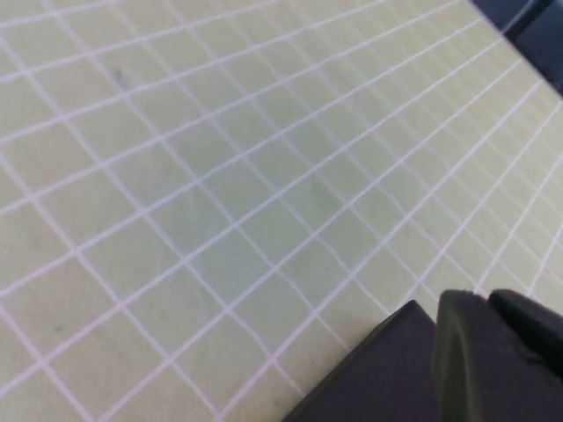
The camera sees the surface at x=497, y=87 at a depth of 64.5 cm.
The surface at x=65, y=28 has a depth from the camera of 39.6 cm.
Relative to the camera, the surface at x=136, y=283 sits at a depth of 29.9 cm.
